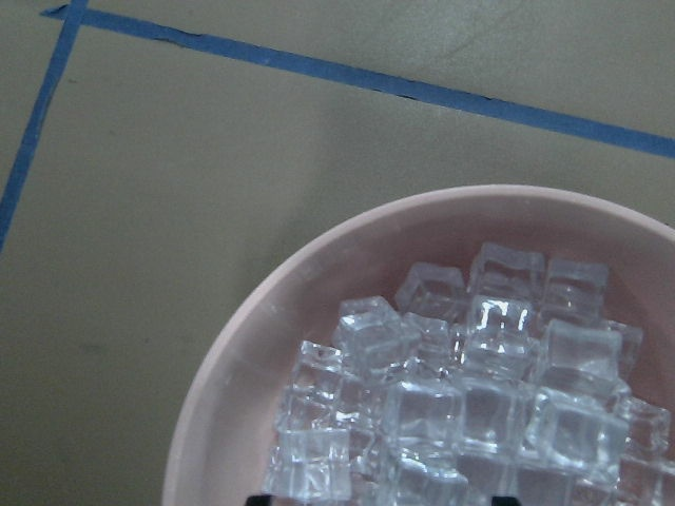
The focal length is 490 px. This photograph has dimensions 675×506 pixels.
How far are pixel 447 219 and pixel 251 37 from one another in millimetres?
168

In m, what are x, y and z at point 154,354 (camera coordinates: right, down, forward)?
(-0.094, 0.053, 0.250)

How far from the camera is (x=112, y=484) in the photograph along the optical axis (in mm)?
244

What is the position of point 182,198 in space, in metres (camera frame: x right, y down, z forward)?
(-0.082, -0.028, 0.257)

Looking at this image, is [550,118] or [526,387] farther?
[550,118]

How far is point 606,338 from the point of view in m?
0.172

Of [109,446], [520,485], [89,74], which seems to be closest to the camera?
[520,485]

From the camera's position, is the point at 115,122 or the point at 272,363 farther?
the point at 115,122

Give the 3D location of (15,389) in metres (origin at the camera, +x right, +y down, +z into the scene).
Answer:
(-0.168, 0.072, 0.252)

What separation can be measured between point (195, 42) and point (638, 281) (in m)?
0.241

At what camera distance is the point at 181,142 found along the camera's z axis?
26.0 centimetres

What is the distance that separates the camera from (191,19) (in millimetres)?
267

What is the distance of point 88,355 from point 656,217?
29.7cm

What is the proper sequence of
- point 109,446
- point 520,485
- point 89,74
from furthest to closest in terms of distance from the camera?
point 89,74, point 109,446, point 520,485

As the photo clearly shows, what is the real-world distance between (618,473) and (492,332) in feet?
0.225

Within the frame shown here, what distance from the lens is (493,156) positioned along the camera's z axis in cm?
25.0

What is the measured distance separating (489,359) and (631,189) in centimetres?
13.1

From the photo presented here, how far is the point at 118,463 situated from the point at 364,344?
150 mm

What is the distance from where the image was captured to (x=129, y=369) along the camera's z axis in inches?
9.82

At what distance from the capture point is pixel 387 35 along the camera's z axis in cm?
26.0

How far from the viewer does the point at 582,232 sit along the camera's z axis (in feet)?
0.536

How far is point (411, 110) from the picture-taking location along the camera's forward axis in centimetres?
25.5

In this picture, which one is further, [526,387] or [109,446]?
[109,446]
